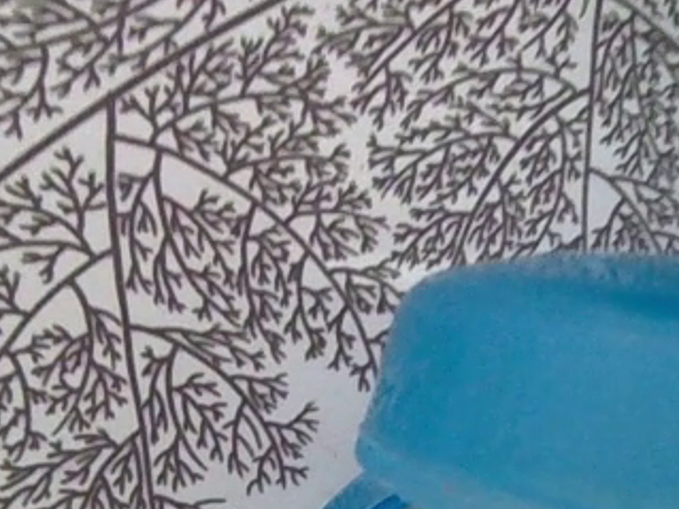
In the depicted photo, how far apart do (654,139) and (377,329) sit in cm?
3.9

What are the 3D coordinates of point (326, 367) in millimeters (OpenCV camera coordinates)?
(-1, 12, 102)

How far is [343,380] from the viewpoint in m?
0.102

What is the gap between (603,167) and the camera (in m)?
0.102

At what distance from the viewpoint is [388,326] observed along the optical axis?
0.102 m

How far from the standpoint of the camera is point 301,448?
103 millimetres

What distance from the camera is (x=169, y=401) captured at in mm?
100

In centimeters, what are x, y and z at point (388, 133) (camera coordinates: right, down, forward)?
(0.6, -1.3, 10.0)

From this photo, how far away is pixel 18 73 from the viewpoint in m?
0.095

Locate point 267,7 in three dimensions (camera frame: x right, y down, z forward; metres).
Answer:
(-0.007, -0.025, 0.097)

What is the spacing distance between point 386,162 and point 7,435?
4.7 centimetres

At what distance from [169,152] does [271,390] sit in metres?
0.027

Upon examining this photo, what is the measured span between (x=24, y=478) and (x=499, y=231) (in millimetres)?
55

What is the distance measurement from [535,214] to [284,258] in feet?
0.092

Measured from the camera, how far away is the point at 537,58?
0.329 feet

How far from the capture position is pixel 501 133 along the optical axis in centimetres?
10.1

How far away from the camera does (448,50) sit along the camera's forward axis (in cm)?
9.9

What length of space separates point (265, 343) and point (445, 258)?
0.021m
